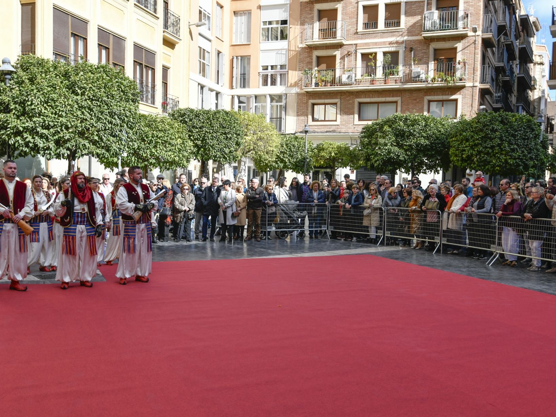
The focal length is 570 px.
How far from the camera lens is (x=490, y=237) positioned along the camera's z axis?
12.8 meters

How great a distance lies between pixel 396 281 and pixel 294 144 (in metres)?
24.7

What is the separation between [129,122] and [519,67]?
45112mm

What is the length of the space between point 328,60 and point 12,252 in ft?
104

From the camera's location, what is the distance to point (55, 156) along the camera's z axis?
16.3 m

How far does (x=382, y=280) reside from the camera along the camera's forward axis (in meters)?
10.1

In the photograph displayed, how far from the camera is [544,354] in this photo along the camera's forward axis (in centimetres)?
590

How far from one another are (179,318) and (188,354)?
1509 millimetres

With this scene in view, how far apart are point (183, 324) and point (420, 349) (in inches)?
107

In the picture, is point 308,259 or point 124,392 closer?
point 124,392

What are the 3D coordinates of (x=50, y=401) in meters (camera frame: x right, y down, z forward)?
(-1.75, 1.48, 4.36)

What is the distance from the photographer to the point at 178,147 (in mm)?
21687

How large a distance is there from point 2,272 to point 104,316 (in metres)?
2.32

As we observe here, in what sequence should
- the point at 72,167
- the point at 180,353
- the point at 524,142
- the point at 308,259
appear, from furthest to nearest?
the point at 524,142 → the point at 72,167 → the point at 308,259 → the point at 180,353

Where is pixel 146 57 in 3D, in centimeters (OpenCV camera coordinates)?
(-616, -705, 2652)

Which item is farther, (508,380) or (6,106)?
(6,106)

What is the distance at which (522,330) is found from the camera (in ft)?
22.5

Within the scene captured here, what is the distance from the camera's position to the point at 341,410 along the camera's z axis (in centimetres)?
435

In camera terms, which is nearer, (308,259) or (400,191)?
(308,259)

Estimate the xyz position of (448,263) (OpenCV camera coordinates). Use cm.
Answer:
(374, 120, 1249)

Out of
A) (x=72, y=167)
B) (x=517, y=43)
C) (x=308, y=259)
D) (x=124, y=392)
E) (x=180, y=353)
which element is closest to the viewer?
(x=124, y=392)

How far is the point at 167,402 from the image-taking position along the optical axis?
4.41 meters

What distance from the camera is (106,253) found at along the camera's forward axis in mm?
11697
